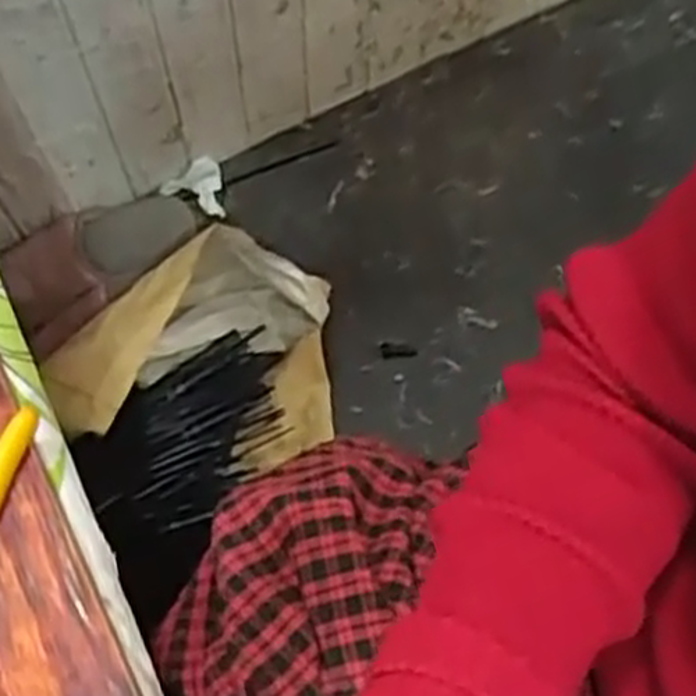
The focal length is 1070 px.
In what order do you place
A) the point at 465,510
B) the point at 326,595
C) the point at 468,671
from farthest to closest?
the point at 326,595, the point at 465,510, the point at 468,671

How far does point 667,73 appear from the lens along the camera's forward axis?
4.904ft

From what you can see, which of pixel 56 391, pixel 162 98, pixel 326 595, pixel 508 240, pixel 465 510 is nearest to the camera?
pixel 465 510

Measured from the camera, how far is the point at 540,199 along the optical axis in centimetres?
138.7

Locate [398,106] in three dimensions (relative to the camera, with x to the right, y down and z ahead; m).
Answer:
(0.061, -0.305, 1.436)

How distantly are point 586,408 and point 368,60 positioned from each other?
1.084 m

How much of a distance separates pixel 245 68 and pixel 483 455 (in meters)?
0.969

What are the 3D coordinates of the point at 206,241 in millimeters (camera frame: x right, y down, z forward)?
(-141, -102, 1063)

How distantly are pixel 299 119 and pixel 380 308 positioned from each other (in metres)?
0.276

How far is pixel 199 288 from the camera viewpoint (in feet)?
3.921

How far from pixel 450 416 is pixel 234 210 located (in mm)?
393

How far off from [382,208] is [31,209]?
0.427 meters

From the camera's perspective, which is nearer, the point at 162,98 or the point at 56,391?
the point at 56,391

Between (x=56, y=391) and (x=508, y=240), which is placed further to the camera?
(x=508, y=240)

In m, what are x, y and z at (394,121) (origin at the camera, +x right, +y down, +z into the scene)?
(0.055, -0.284, 1.425)

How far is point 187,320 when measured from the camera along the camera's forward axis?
3.791 feet

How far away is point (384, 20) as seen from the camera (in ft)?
4.365

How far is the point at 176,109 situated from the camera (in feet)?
4.154

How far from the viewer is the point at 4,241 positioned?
1.270 m

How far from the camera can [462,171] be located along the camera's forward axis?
1.401m

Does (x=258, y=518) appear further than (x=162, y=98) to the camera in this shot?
No

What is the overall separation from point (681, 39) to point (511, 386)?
126.0cm

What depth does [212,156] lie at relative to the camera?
137.1 cm
